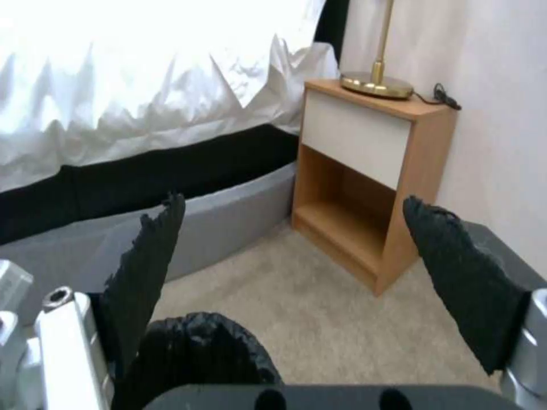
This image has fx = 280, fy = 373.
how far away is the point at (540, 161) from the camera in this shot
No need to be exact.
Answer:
78cm
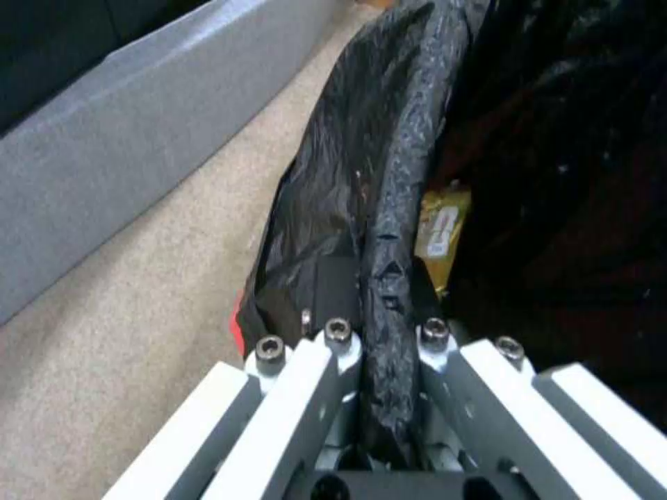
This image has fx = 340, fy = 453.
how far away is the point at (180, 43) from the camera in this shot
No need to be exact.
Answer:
49cm
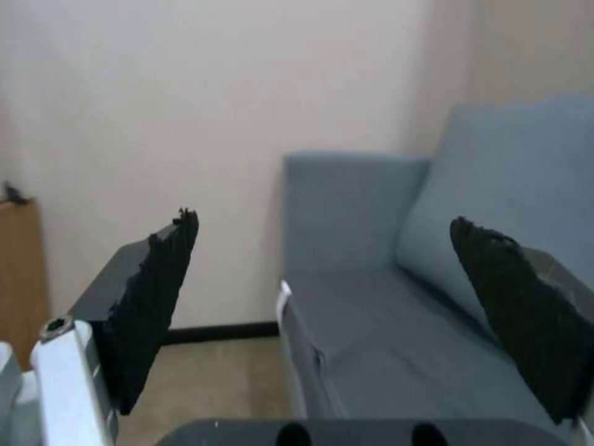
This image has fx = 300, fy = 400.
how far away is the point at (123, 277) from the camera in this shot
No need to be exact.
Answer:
8cm
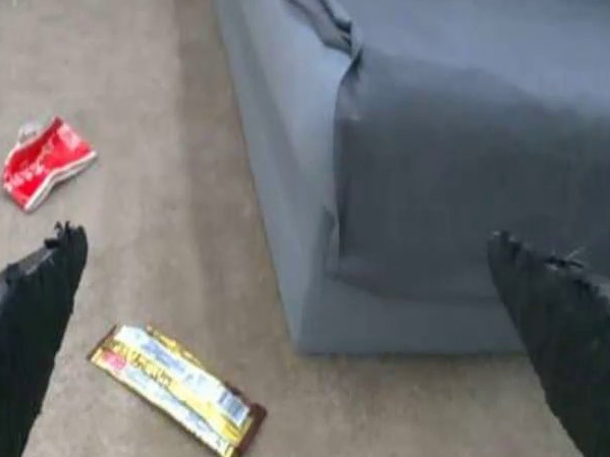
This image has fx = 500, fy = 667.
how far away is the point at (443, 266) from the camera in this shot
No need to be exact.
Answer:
54cm
